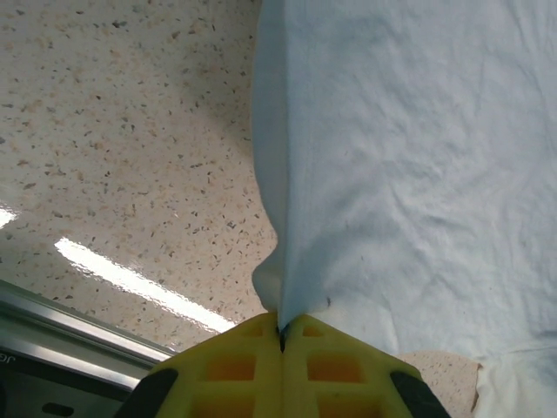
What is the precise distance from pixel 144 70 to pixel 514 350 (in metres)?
0.485

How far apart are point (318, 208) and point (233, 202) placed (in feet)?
0.201

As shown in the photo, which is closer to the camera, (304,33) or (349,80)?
(304,33)

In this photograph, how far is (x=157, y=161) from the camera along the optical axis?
0.602 ft

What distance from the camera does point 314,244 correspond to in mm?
240

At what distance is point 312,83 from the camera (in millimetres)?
213

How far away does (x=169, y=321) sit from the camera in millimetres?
209

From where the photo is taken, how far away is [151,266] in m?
0.196

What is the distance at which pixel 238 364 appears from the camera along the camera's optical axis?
0.070 metres

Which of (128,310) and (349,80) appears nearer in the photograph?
(128,310)

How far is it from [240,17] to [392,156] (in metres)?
0.141

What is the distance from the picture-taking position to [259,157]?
0.708 ft

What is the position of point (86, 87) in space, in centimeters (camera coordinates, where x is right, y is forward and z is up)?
(-9.3, 16.2, 5.8)

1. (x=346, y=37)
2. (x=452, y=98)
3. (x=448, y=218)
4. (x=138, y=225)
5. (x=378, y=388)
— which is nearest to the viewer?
(x=378, y=388)

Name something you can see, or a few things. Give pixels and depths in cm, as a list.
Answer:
- white t-shirt (410, 157): 25.8 cm

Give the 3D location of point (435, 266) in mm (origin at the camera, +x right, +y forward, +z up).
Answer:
(140, 300, -52)

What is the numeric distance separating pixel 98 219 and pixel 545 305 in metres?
0.490

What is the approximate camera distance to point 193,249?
0.671ft
